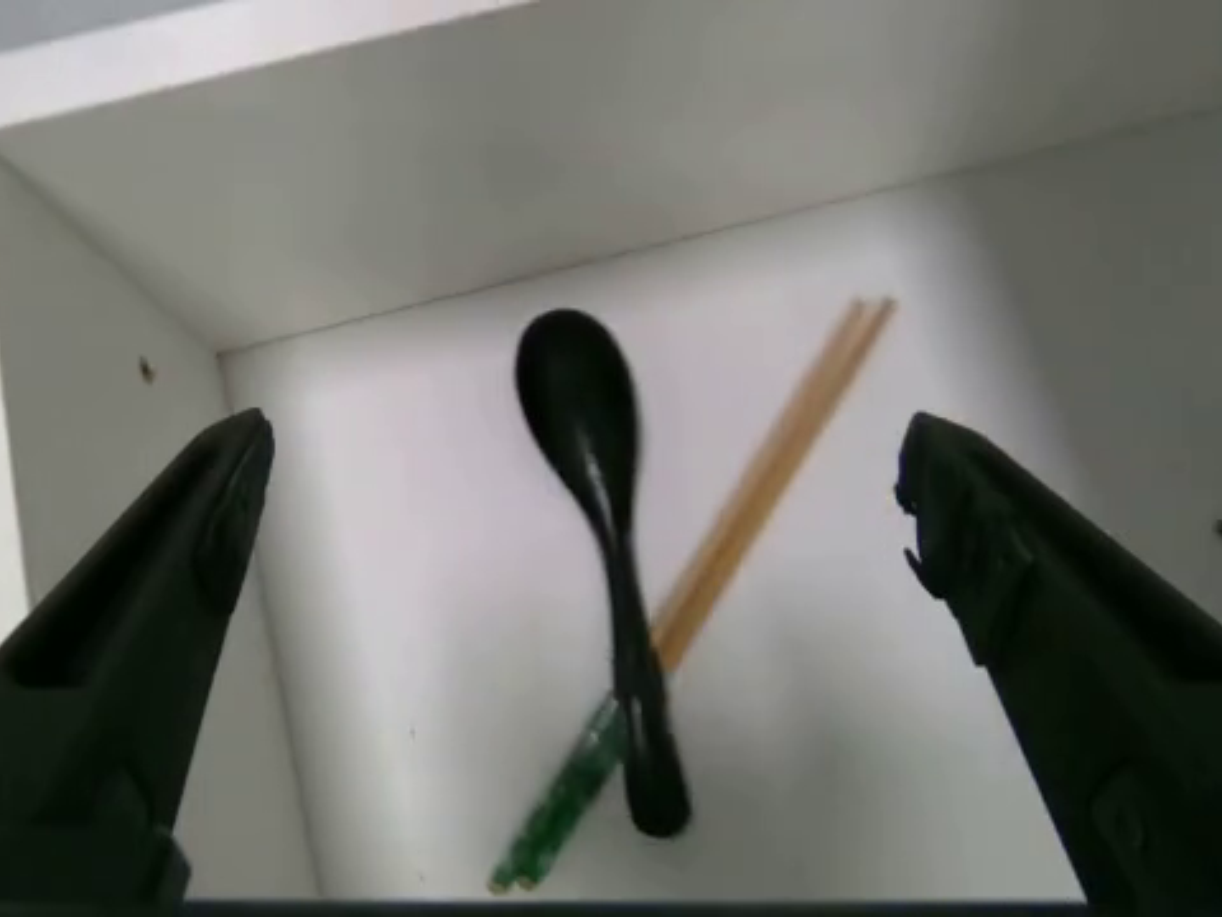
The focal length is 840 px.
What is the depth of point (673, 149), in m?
0.254
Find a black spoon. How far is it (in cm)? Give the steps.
Position in the image: (586, 408)
Edge pixels: (555, 310), (684, 824)
Span in pixels = √((684 − 555)² + (824 − 310)²) = 530 px
Physical span ≈ 17.4 cm
Distance = focal length × physical span / span in pixels = 840 × 17.4 / 530 = 27.6 cm
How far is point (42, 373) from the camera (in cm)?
19.7
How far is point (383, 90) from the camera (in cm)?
20.8
